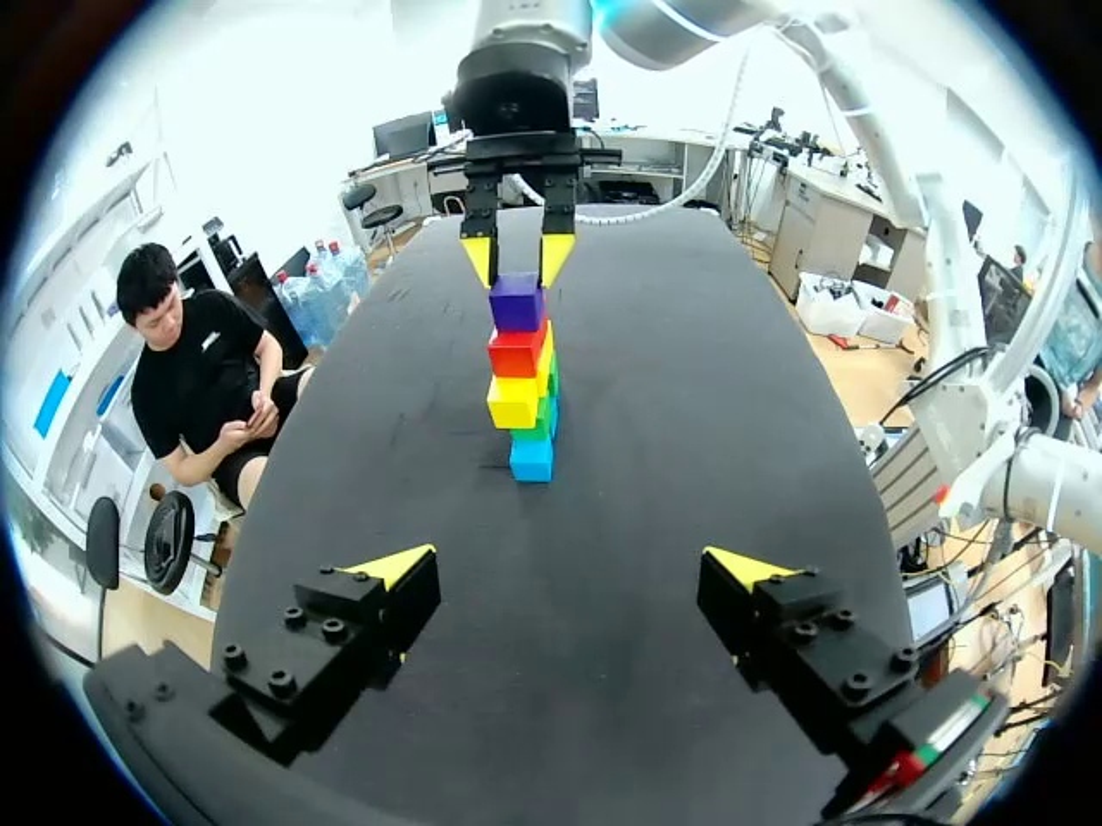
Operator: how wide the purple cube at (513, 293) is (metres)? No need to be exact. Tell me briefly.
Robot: Close to 0.03 meters.
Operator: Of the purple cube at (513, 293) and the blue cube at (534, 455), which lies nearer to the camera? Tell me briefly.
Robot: The closer one is the purple cube.
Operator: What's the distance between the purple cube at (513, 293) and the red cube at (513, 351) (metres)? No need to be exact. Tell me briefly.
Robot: That's roughly 0.04 meters.
